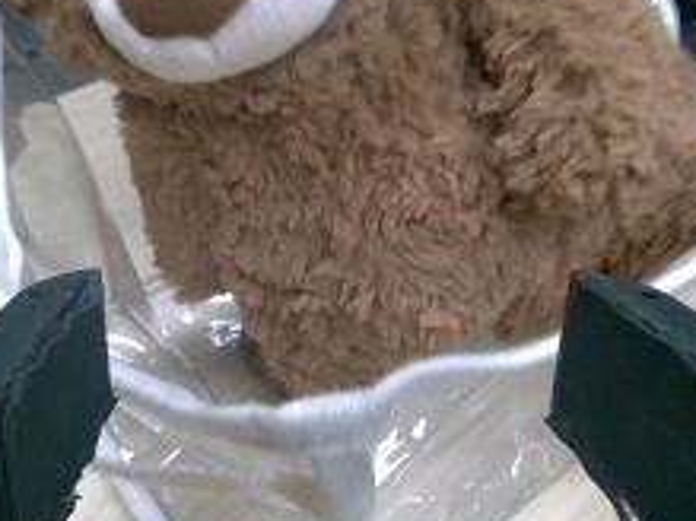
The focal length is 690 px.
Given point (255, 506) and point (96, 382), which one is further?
point (255, 506)

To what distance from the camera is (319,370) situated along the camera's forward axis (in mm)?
238

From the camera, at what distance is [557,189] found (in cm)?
20.5

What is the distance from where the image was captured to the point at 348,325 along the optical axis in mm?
226

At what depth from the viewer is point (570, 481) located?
0.337 meters

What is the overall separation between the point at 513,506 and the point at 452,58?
0.701 feet

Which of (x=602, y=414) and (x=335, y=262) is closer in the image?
(x=602, y=414)

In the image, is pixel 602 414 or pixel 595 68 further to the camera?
pixel 595 68

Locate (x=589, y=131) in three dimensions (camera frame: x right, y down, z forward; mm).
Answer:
(66, -36, 201)

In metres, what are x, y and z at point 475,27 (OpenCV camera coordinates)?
(0.035, -0.066, 0.202)

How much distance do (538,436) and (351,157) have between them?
20.5cm

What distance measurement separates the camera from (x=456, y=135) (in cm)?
20.8

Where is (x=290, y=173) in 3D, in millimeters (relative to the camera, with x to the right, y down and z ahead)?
(-18, -26, 210)

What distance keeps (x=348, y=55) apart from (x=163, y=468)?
20.0 cm

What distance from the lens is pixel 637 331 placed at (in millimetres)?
87

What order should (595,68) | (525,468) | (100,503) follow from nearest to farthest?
(595,68), (100,503), (525,468)

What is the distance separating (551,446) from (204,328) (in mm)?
180

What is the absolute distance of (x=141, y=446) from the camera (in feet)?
0.985

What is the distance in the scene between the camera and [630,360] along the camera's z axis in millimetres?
88

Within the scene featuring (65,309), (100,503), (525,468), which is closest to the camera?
(65,309)

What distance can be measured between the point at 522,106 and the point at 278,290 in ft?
0.303

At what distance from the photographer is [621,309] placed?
9.1 cm

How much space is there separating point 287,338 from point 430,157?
3.00 inches
